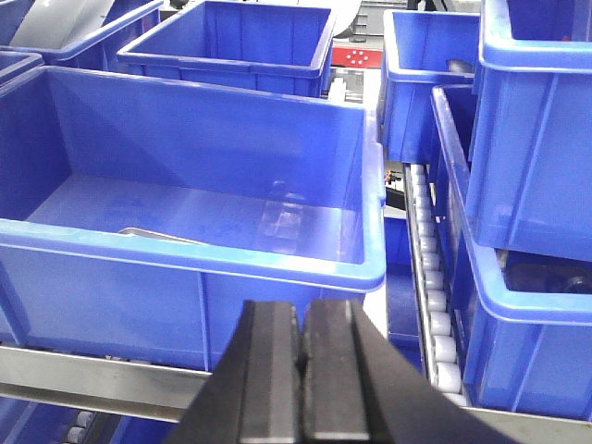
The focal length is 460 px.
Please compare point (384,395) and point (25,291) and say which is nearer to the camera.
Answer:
point (384,395)
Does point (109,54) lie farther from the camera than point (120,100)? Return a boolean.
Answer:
true
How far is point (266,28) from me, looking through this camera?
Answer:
about 1030 millimetres
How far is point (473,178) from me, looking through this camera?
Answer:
about 388 millimetres
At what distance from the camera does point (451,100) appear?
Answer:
about 711 millimetres
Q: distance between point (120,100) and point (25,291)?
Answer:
about 318 millimetres
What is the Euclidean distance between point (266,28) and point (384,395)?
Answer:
about 1050 millimetres
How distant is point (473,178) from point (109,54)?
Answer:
about 805 millimetres
